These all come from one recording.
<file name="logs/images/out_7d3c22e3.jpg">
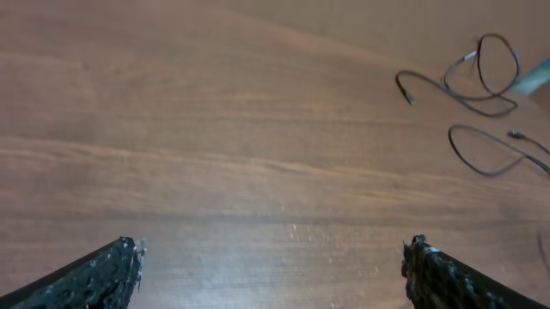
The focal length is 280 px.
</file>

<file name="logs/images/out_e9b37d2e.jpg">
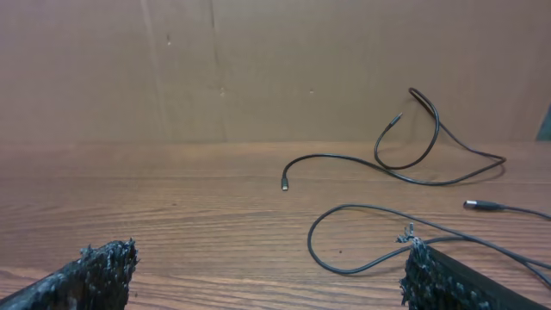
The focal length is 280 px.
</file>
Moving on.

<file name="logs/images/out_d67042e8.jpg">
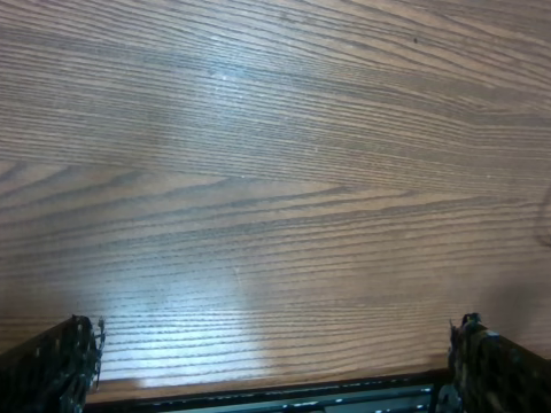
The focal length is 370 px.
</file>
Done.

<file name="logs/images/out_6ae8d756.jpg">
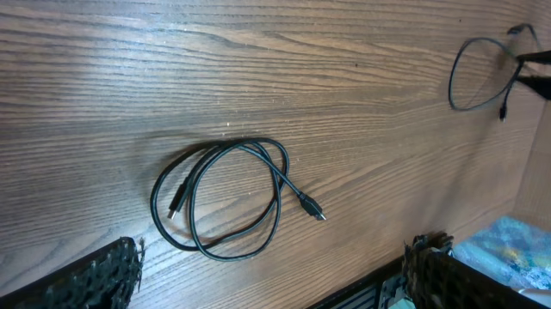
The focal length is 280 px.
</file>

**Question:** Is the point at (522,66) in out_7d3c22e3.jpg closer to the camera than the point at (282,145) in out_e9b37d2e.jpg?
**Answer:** No.

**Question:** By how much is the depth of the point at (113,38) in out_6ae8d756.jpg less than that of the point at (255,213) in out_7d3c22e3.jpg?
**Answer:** 8.4 centimetres.

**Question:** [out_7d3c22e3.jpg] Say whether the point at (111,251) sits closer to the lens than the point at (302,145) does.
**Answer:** Yes.

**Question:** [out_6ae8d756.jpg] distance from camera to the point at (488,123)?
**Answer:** About 57.7 centimetres.

